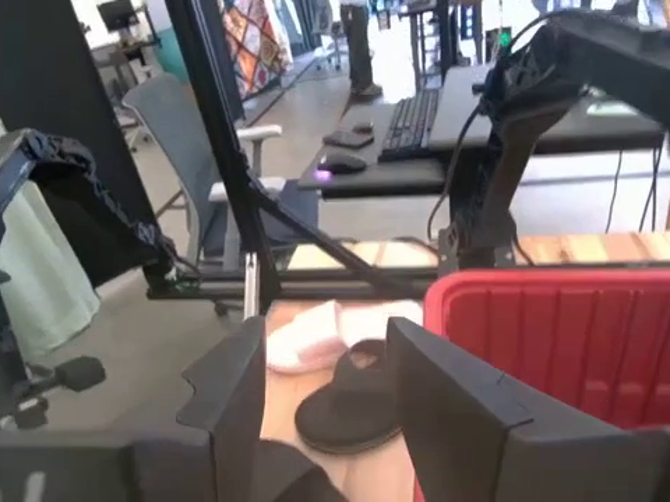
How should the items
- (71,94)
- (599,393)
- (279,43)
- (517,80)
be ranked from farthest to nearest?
(279,43) > (71,94) > (599,393) > (517,80)

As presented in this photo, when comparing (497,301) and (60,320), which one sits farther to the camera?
(60,320)

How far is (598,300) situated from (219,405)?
48.7cm

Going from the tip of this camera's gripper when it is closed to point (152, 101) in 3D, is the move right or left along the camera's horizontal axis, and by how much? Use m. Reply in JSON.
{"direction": "left", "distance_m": 0.669}

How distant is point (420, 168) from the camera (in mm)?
1096

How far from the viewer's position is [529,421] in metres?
0.063

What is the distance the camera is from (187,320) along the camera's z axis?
2.356 m

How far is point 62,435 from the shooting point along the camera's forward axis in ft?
0.108

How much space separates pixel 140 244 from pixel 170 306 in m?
1.802

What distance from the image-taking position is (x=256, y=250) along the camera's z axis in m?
0.796

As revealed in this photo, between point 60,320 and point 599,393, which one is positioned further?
point 60,320

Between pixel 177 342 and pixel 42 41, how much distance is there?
1624 millimetres

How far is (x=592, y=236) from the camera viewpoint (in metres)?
0.862

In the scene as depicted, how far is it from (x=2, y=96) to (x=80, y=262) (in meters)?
1.009

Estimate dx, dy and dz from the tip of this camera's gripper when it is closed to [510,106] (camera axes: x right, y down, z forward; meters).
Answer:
(0.169, -0.160, 0.350)

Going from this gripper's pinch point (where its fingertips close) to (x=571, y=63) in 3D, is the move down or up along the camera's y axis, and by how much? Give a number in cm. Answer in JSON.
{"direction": "up", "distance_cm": 16.5}

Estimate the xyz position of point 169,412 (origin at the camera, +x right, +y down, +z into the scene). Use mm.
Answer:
(-23, 22, 60)

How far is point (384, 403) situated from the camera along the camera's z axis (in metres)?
0.594

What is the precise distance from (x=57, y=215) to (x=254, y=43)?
12.222 feet

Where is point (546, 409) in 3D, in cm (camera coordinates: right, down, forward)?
(3.0, 2.2, 6.7)

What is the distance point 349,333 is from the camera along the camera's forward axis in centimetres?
71.4

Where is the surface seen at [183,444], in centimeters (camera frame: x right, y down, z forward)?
(-1.5, 1.9, 4.3)

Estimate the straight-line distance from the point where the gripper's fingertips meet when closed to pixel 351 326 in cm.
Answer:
62.7

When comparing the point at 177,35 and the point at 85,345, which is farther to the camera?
the point at 85,345

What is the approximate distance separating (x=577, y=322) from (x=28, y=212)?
2.495m

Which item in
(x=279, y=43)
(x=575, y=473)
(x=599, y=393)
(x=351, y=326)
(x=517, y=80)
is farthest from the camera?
(x=279, y=43)

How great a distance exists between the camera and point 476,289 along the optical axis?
0.488 m
